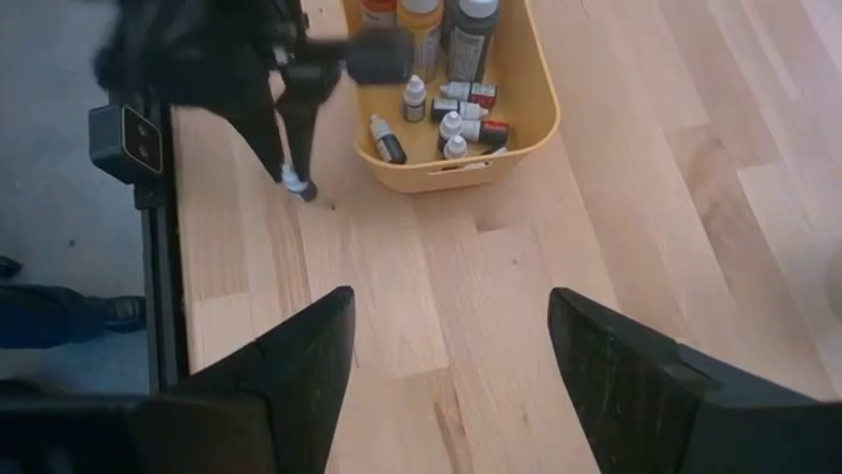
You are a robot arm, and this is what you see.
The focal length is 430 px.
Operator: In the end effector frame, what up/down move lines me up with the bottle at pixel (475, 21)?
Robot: up 0.093 meters
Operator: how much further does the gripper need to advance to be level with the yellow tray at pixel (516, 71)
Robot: 0.273 meters
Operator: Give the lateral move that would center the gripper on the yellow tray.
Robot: right 0.066 meters
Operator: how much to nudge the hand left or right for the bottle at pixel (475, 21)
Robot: right 0.028 meters
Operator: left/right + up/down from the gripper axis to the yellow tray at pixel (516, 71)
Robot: right 0.066 meters, up 0.059 meters
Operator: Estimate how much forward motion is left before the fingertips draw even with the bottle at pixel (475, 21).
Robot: 0.247 meters
